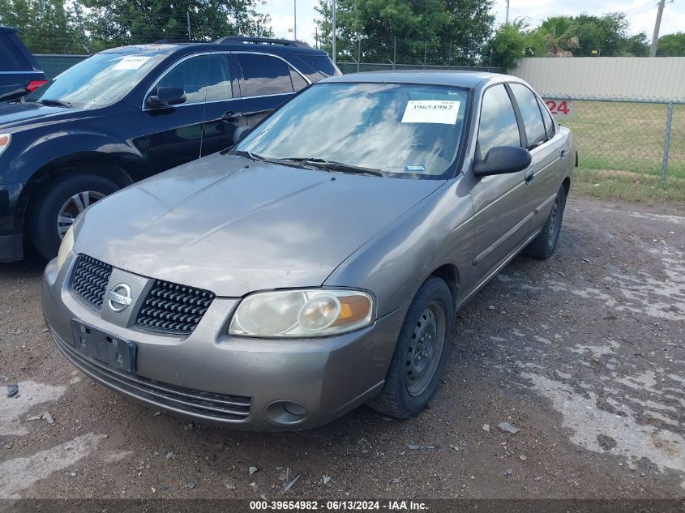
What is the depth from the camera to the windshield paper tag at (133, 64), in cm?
543.4
